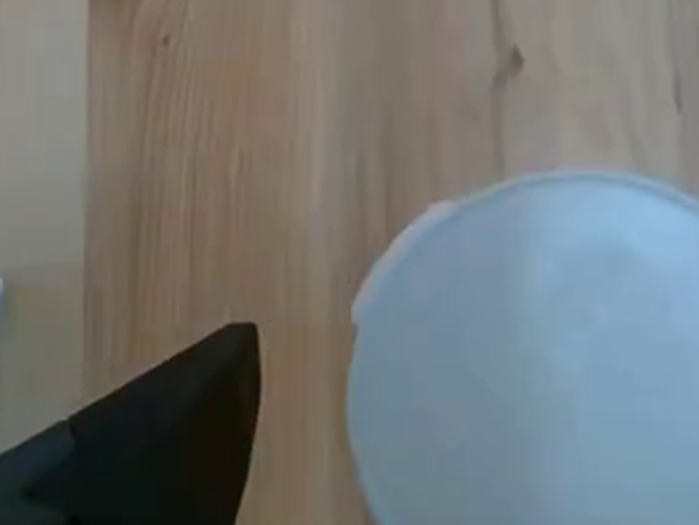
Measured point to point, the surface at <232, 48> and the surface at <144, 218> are 35 millimetres apart.
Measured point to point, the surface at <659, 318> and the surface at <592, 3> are 93 millimetres apart.
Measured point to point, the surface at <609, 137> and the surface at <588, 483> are 88 millimetres apart.
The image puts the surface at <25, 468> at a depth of 67 millimetres.
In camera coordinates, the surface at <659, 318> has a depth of 67 millimetres.
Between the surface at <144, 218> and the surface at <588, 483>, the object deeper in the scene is the surface at <144, 218>.
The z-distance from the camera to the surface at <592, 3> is 141 millimetres.
